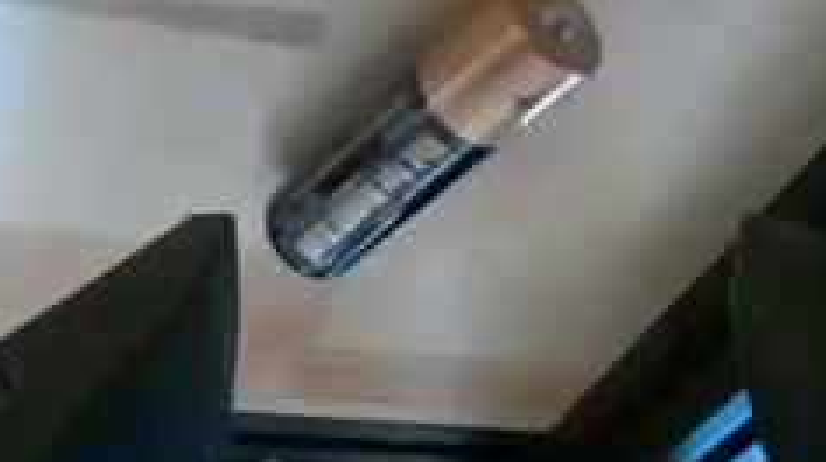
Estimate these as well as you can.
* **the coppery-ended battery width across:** 1.3 cm
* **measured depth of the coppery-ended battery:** 12.3 cm
